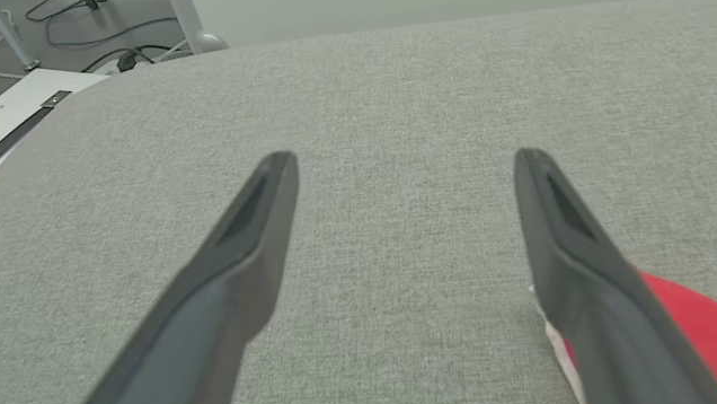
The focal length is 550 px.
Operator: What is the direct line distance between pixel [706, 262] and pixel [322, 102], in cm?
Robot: Approximately 22.9 centimetres.
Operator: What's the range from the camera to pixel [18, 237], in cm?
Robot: 33.5 centimetres from the camera.
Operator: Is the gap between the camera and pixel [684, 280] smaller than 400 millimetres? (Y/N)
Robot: Y.
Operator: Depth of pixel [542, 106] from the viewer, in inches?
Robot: About 12.1 inches from the camera.
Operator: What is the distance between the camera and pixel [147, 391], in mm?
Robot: 64 millimetres.
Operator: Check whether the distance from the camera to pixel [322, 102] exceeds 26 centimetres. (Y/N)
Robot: Y.
